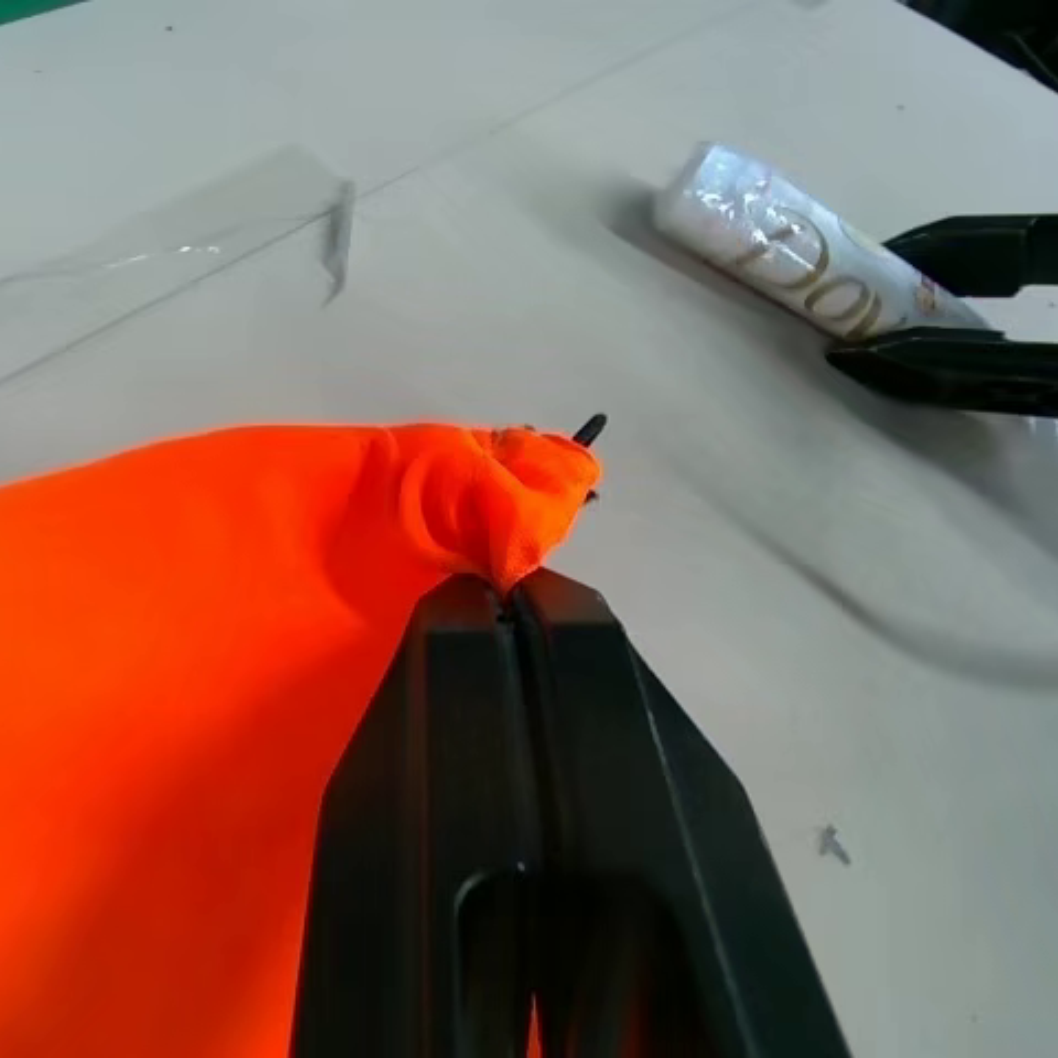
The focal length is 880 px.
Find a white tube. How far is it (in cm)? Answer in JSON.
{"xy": [730, 208], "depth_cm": 29.1}
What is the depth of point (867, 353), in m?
0.28
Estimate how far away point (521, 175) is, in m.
0.31
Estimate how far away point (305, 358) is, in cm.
23.5
